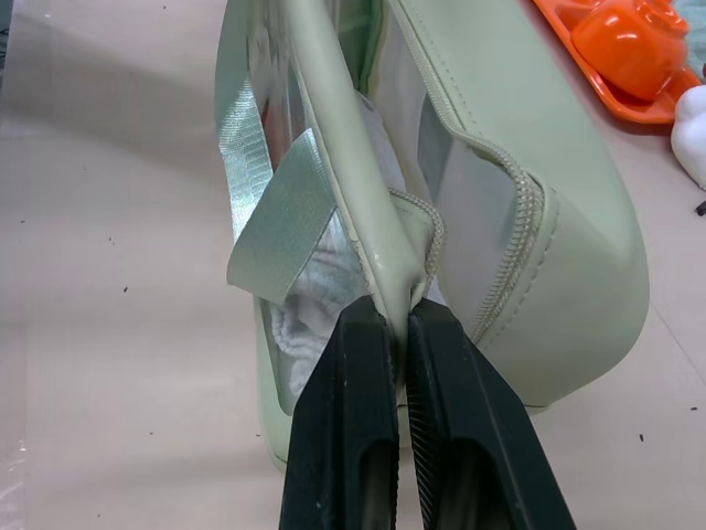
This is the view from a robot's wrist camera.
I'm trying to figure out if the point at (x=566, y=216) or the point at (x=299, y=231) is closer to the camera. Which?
the point at (x=566, y=216)
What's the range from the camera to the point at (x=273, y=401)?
20.7 centimetres
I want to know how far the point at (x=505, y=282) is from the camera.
9.9 centimetres
